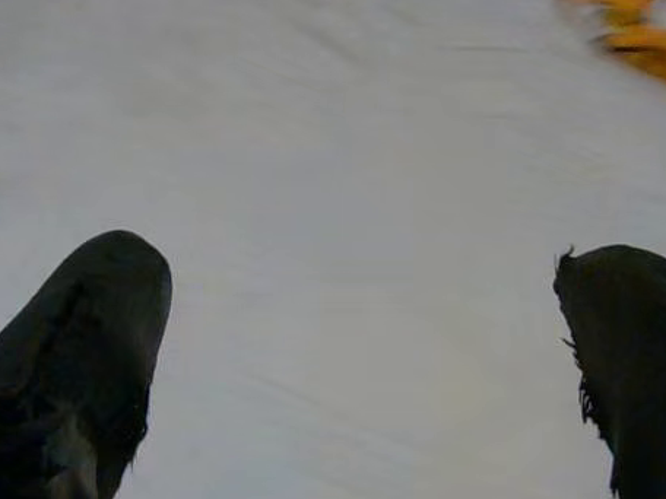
1. So how far away from us is pixel column 167, row 302 in this picture?
10.2 cm
2. Which is further off, pixel column 387, row 490 or pixel column 98, row 242?
pixel column 387, row 490
3. I'd like to know which is nearer the camera: pixel column 450, row 371 or pixel column 88, row 190.
pixel column 450, row 371
4. What's the 3D distance pixel column 72, row 200 to pixel column 167, row 302?
31.1 cm
5. Quick one: depth of pixel column 72, row 200?
37.6 cm
6. Estimate the camera's range to pixel column 570, row 288.
10.4 cm
7. Between pixel column 387, row 490 and pixel column 450, row 371, how far is it?
7.1 cm
